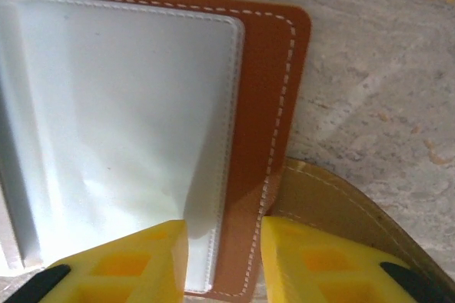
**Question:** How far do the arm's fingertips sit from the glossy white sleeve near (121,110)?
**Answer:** Something like 4.9 cm.

